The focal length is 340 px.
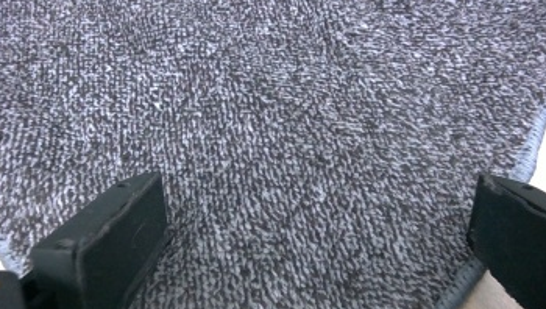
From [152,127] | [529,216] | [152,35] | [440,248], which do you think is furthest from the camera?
[152,35]

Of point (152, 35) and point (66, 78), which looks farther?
point (152, 35)

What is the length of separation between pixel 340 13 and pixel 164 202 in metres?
0.096

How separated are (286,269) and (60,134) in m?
0.077

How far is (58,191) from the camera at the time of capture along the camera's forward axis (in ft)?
0.310

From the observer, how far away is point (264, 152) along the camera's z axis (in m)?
0.101

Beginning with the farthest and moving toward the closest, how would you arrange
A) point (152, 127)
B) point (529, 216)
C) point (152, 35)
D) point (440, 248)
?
point (152, 35) → point (152, 127) → point (440, 248) → point (529, 216)

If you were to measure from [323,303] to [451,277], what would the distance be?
34 mm

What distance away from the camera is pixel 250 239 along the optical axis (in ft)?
0.292

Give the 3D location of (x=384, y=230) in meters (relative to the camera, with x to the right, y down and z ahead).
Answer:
(0.030, 0.020, 0.089)

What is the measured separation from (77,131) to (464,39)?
136 mm

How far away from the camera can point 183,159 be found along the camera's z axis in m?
0.106

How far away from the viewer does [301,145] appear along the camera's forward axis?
100 millimetres

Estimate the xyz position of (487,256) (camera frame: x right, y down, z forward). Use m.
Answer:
(0.052, 0.025, 0.079)

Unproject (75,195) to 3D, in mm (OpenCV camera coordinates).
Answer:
(-54, 11, 94)

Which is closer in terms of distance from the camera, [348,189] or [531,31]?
[348,189]

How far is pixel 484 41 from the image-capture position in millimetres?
124

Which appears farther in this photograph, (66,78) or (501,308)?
(66,78)

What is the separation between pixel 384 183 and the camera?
3.73 inches

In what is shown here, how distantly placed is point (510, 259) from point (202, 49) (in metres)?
0.112

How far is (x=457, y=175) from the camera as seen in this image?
95mm

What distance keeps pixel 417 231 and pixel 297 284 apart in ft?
0.115

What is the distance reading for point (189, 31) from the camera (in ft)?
0.446
